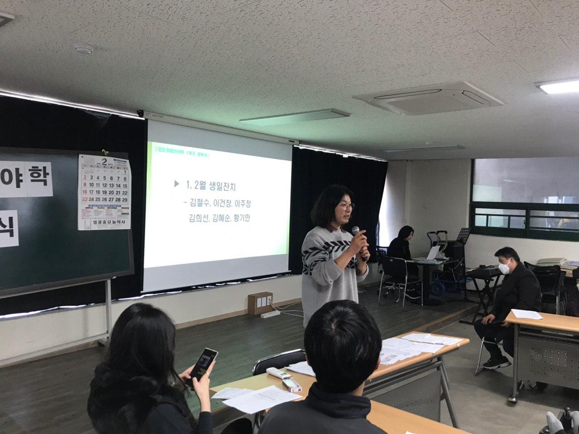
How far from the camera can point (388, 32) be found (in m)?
2.24

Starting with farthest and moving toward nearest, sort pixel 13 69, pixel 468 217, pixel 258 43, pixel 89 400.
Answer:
pixel 468 217 > pixel 13 69 > pixel 258 43 > pixel 89 400

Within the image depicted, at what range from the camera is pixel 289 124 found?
16.3 ft

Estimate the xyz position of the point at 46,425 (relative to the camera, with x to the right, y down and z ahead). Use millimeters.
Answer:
(-1632, 1399, 2886)

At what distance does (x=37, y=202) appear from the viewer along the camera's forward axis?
145 inches

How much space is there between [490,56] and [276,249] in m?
4.26

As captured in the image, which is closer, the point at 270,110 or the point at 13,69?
the point at 13,69

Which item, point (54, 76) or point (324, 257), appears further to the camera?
point (54, 76)

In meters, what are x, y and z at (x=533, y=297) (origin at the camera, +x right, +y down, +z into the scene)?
(2.31, 0.76, 4.07)

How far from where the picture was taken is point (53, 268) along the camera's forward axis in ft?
12.4

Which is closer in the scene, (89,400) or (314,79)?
(89,400)

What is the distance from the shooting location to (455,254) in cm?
734

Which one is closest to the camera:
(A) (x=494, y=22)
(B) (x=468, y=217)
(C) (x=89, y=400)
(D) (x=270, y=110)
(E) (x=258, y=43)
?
(C) (x=89, y=400)

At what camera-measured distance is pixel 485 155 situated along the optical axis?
7.28m

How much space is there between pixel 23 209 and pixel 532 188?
7.53 m

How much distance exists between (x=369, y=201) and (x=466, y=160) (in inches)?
76.5

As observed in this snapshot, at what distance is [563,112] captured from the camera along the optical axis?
391 cm

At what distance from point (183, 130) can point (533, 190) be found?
6030 millimetres

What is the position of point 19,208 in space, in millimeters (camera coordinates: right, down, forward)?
(-2226, -69, 3546)

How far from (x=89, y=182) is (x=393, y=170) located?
6.30 meters

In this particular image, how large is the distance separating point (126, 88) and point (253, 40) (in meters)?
1.63

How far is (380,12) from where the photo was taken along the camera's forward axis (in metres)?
2.01

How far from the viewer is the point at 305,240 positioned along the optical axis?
244cm
